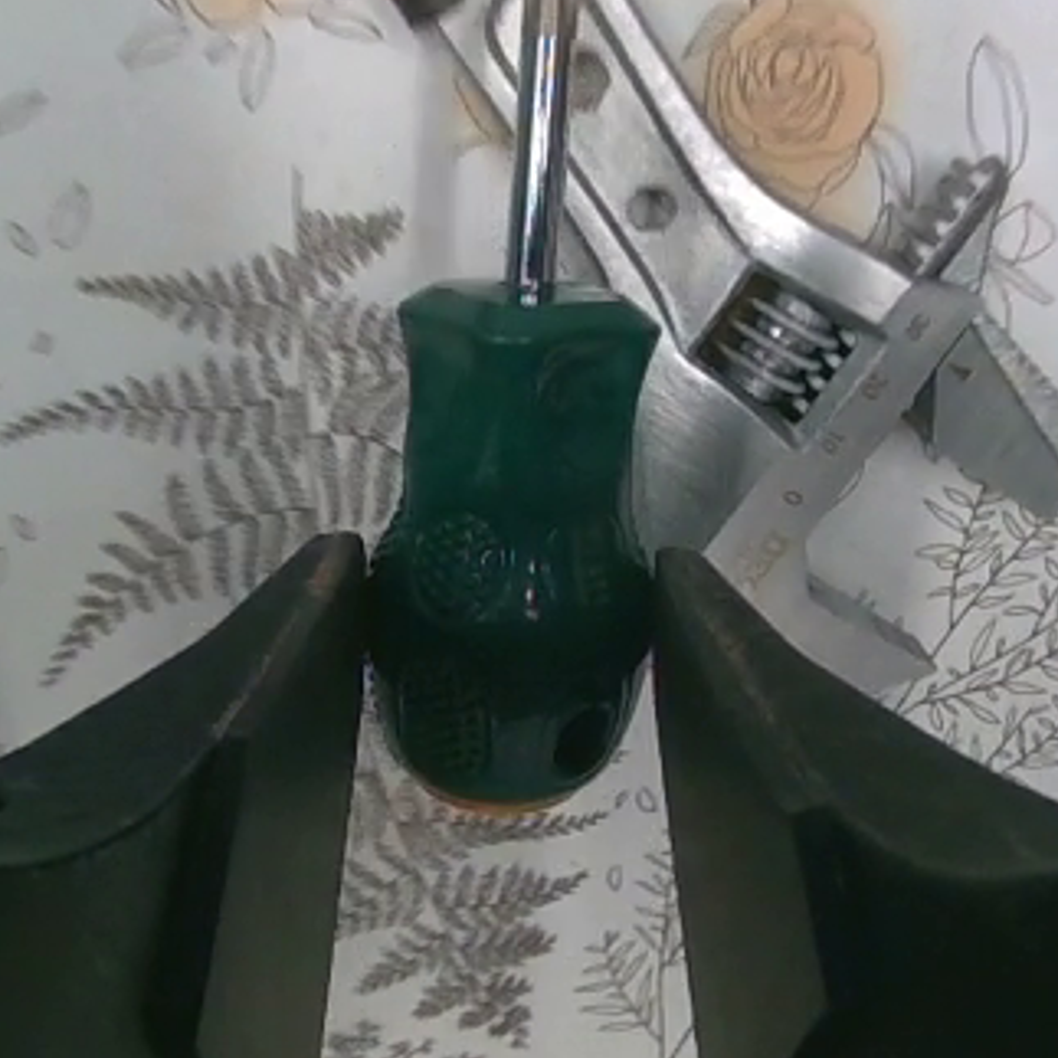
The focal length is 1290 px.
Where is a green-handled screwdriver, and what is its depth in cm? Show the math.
Location: (512, 578)
Opposite edges: (505, 808), (522, 18)
Span in the image = sqrt((522 - 505)^2 + (808 - 18)^2) = 790 px
Physical span ≈ 9.2 cm
Distance = focal length * physical span / span in the image = 1290 * 9.2 / 790 = 15.0 cm
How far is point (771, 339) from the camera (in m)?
0.184
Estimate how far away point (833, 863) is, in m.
0.064
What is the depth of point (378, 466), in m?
0.202
